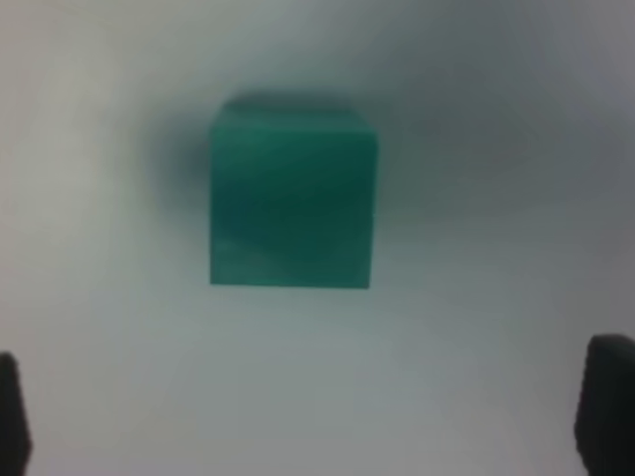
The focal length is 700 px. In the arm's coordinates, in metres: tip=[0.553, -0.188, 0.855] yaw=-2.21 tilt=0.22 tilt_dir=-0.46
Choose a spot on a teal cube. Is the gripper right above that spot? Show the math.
Teal cube: pixel (292, 200)
Spot straight below the gripper: (284, 276)
Gap right in the image ≈ 0.001 m
Gap up in the image ≈ 0.020 m
Image right, in the arm's axes = (cos(yaw), sin(yaw)) = (cos(-2.21), sin(-2.21)) = (-0.597, -0.803)
Image up, in the arm's axes = (-sin(yaw), cos(yaw)) = (0.803, -0.597)
Move = gap right × image right + gap up × image up = 0.001 × (-0.597, -0.803) + 0.020 × (0.803, -0.597) = (0.015, -0.013) m
Goal = tip + move = (0.553, -0.188) + (0.015, -0.013) = (0.568, -0.201) m
Length of the move = √(0.015² + (-0.013)²) = 0.01985 m
Lined up (within 0.02 m)? 0.01985 < 0.02, so yes
